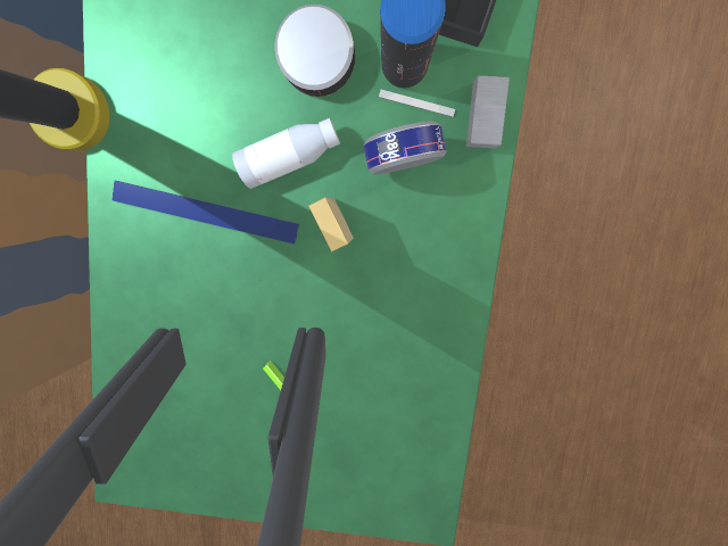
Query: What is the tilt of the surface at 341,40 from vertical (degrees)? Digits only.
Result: 89
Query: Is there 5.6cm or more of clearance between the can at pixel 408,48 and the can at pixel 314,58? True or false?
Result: False
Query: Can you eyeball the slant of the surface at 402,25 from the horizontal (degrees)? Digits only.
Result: 1
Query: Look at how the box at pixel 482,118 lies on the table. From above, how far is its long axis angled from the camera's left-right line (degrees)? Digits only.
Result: 86
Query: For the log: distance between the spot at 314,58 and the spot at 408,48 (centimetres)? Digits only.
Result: 13.0
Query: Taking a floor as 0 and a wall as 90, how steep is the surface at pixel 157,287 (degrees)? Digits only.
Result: 0
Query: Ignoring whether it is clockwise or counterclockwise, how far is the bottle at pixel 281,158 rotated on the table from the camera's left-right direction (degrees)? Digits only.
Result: 22
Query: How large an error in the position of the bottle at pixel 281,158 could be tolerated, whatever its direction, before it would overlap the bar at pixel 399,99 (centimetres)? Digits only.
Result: 6.2
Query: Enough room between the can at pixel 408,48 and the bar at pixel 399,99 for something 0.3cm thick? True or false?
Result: True
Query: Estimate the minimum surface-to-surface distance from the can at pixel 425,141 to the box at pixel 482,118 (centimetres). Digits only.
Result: 3.3
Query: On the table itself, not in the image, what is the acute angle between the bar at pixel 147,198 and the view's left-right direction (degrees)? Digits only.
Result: 13
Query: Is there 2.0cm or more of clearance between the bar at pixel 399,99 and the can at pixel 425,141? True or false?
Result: True
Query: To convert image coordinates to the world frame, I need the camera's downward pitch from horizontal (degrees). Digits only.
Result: 80
